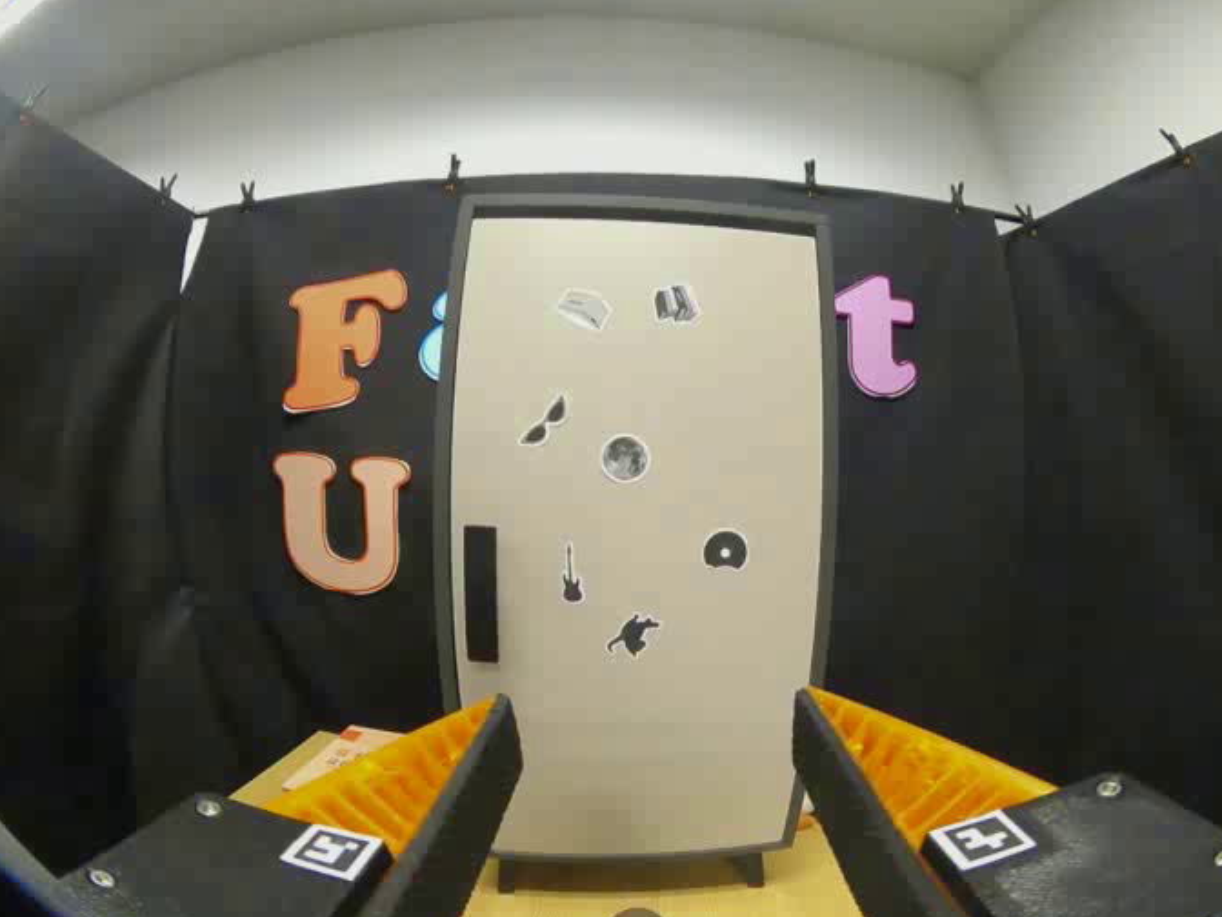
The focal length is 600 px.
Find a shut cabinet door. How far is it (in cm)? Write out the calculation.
Pixel: (641, 504)
Endpoints: (495, 536), (824, 536)
Size in pixels = 824 - 495 = 329 px
Real size: about 31.1 cm
Distance from the camera = focal length * real size / size in pixels = 600 * 31.1 / 329 = 56.7 cm
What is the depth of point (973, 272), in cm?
113.5
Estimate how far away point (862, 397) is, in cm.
115.7
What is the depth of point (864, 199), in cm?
119.5
